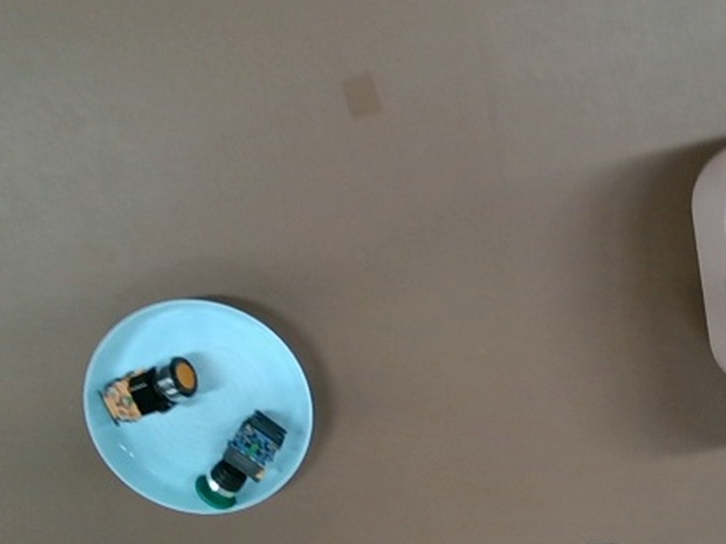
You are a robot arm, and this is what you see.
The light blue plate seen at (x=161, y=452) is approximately 18.8 centimeters in width.
